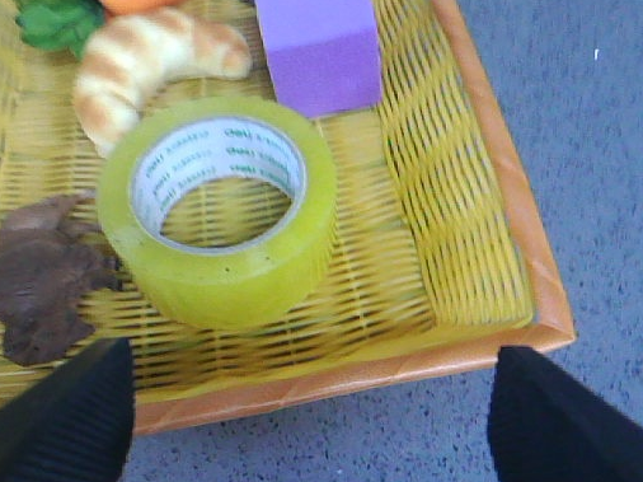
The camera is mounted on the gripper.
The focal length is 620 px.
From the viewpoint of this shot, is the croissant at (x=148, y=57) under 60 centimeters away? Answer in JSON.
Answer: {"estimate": true}
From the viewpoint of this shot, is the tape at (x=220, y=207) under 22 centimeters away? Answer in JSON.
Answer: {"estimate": false}
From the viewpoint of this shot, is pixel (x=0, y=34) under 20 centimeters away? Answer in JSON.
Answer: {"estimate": false}
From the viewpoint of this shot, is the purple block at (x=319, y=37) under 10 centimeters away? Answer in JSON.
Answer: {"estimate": false}
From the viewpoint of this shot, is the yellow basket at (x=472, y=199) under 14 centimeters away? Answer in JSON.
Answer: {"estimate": false}
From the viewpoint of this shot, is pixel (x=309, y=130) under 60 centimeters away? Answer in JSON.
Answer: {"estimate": true}
